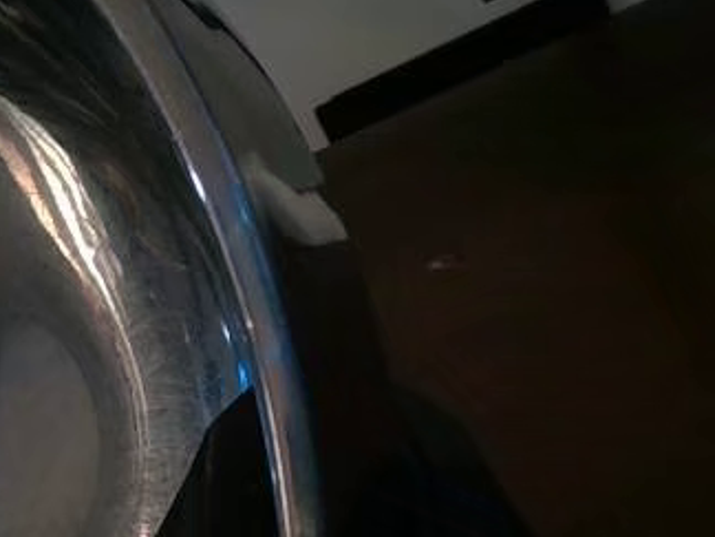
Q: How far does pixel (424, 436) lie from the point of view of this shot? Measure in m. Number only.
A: 0.078
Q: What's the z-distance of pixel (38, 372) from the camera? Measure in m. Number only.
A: 0.124
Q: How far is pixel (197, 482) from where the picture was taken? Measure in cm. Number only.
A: 7.4
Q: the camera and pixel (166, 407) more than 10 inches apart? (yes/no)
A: No.
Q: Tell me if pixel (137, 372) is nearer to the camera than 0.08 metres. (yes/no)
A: No.
